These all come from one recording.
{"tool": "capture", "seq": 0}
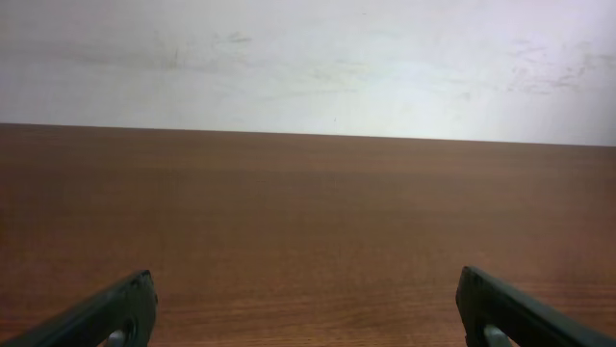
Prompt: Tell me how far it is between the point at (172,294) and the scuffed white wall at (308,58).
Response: About 0.447 m.

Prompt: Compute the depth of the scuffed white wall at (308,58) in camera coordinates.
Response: About 0.570 m.

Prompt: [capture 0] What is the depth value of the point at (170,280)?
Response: About 0.297 m.

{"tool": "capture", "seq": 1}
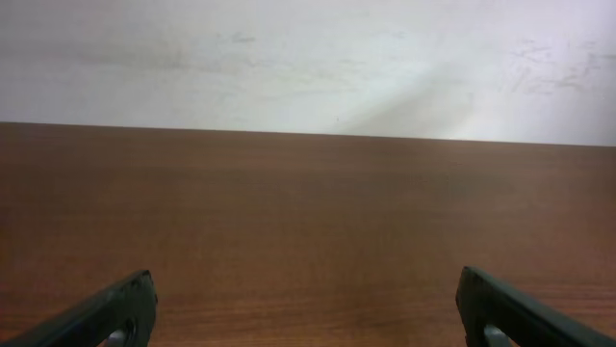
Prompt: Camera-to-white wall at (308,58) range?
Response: About 0.569 m.

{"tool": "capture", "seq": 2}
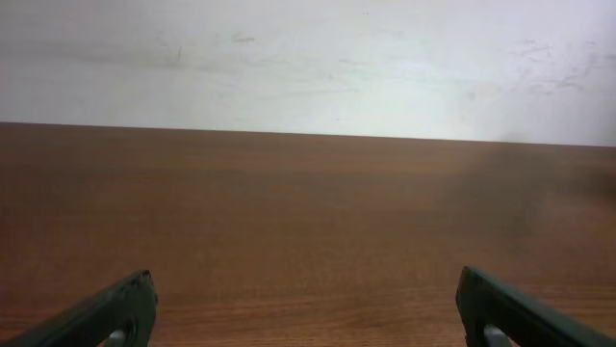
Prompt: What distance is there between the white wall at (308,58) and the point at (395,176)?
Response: About 0.264 m.

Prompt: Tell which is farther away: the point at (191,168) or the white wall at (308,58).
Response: The white wall at (308,58).

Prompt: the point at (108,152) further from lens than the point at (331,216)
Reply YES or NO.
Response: YES.

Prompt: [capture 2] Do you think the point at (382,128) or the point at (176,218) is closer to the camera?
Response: The point at (176,218).

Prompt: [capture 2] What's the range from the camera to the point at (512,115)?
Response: About 0.667 m.

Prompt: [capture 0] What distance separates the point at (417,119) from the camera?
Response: About 0.651 m.

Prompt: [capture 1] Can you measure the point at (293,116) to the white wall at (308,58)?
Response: About 0.113 m.

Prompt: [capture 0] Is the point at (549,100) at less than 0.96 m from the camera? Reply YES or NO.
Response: YES.

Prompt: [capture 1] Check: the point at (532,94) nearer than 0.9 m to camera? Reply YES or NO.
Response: YES.

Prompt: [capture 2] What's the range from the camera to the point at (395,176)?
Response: About 0.514 m.

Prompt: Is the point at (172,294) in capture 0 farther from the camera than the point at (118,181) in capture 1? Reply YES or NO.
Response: NO.

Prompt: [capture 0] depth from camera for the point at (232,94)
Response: About 0.587 m.

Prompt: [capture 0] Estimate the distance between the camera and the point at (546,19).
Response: About 0.586 m.

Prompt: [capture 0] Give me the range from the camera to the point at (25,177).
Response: About 0.420 m.

